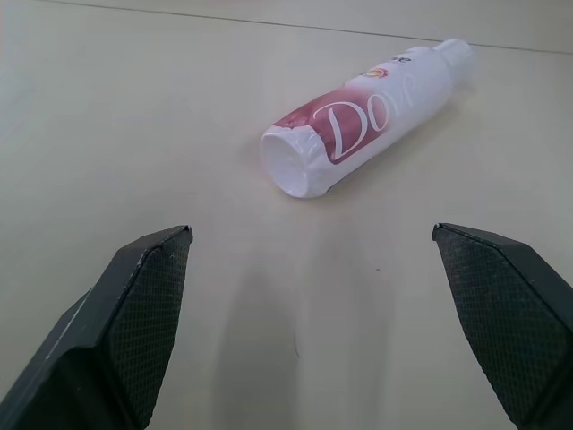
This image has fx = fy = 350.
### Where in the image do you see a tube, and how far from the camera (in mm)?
363,119, 172 millimetres

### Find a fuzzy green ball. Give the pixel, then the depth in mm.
No fuzzy green ball visible.

